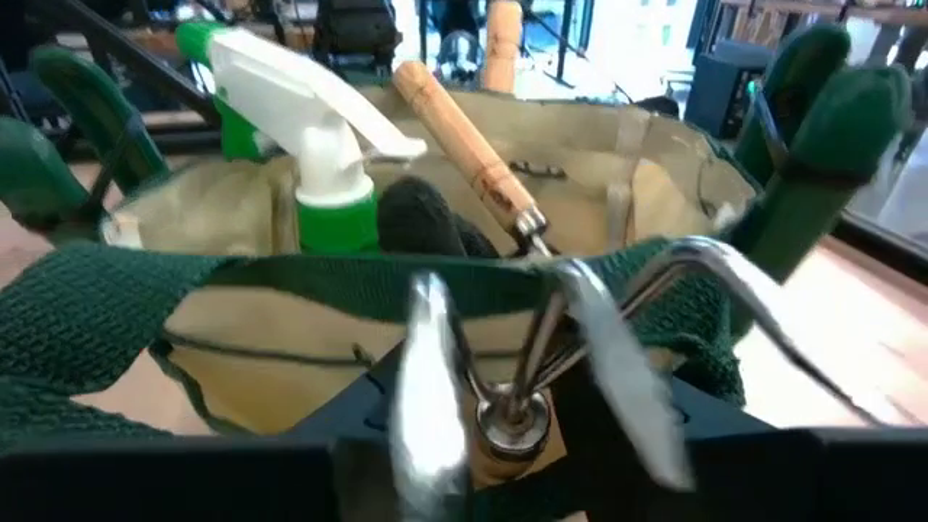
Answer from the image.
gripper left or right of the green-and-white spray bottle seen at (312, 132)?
Right

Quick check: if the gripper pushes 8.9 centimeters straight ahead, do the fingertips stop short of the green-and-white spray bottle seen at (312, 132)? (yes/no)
No

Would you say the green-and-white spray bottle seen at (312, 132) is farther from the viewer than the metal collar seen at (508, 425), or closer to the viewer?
Farther

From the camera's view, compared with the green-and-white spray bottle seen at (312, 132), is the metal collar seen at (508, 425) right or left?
Right

